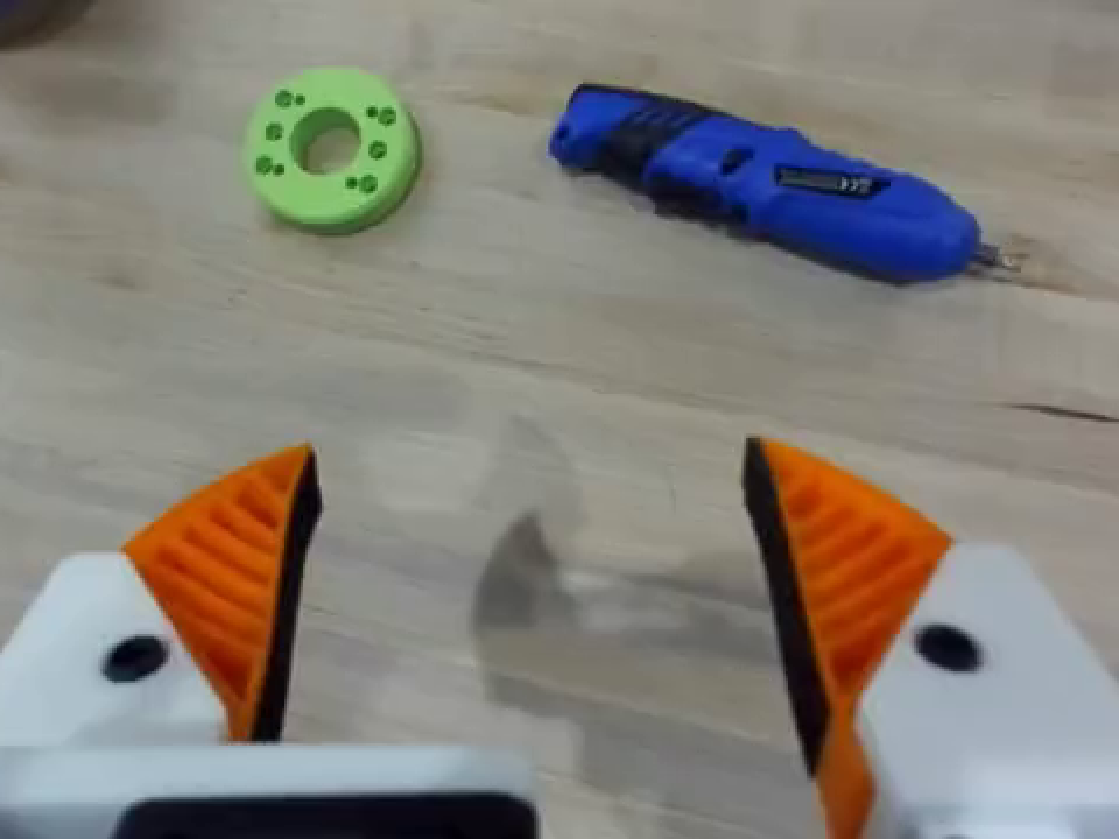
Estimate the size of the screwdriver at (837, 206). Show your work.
Real span ≈ 22.2 cm
Edge pixels: (562, 112), (990, 259)
Span in the image = √((990 − 562)² + (259 − 112)²) = 453 px
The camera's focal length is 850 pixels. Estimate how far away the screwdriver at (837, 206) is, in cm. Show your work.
Depth = focal length × real span / span in the image = 850 × 22.2 / 453 = 41.7 cm
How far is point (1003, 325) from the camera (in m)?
0.41
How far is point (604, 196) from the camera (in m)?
0.44
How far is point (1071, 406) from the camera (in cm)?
40.3
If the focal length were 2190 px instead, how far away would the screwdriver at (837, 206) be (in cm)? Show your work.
Depth = focal length × real span / span in the image = 2190 × 22.2 / 453 = 107.3 cm
